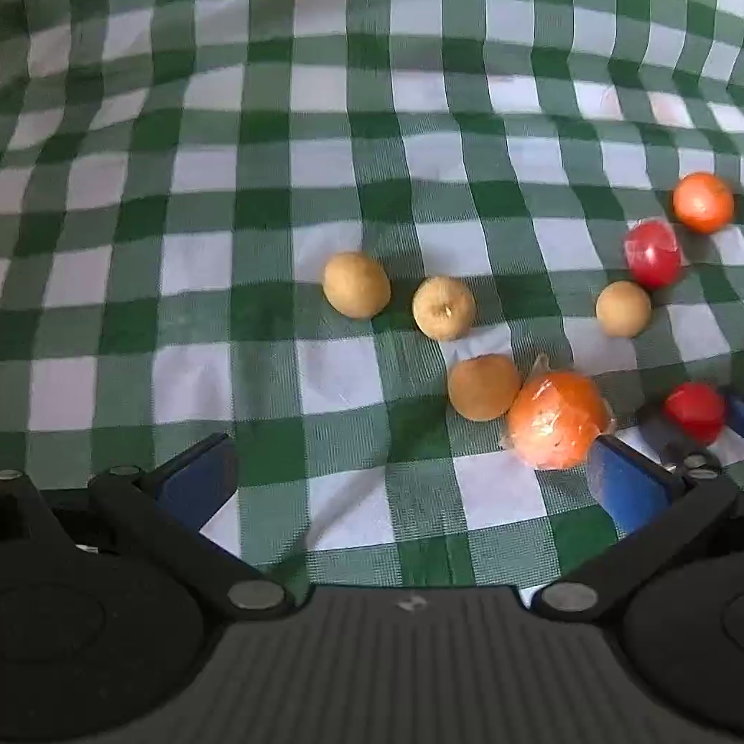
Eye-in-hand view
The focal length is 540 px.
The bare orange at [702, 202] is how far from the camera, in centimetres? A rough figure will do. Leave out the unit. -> 26
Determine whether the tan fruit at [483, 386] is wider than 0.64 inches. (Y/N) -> Y.
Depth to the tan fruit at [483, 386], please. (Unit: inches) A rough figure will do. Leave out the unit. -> 8
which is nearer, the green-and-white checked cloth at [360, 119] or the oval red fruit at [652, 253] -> oval red fruit
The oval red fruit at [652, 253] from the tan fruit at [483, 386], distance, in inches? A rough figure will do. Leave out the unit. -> 4
